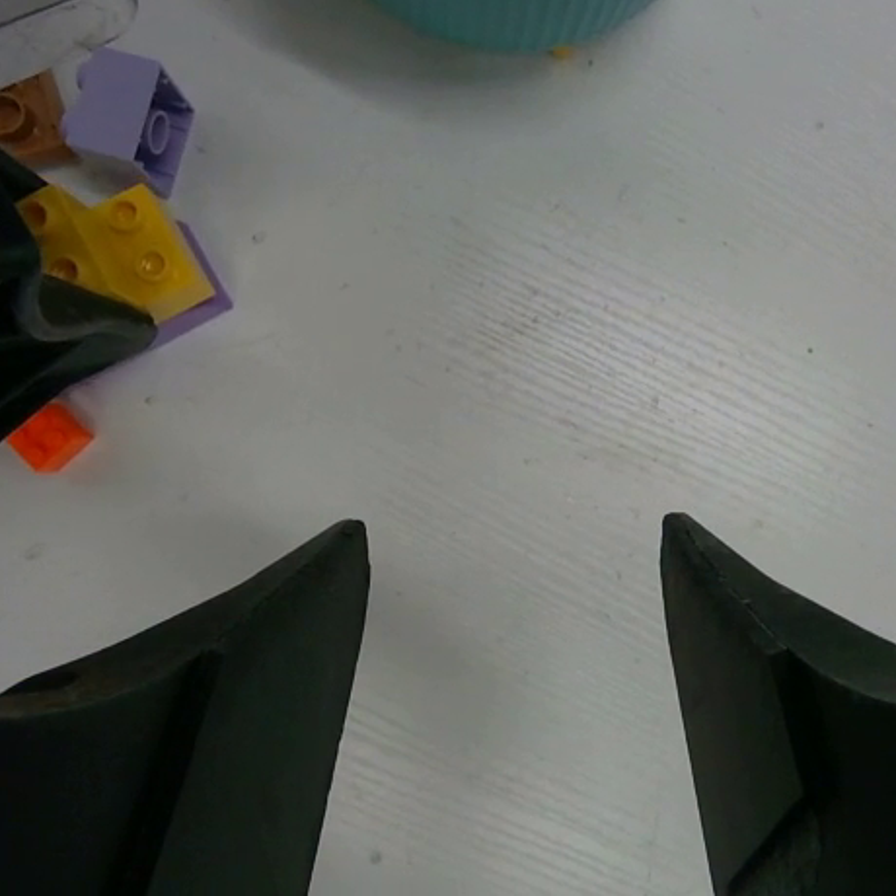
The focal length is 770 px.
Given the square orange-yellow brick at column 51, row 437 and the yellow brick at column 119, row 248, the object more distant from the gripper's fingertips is the square orange-yellow brick.
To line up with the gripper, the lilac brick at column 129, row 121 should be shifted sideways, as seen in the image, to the right.
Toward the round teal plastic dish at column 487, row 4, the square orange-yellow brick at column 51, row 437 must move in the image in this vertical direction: up.
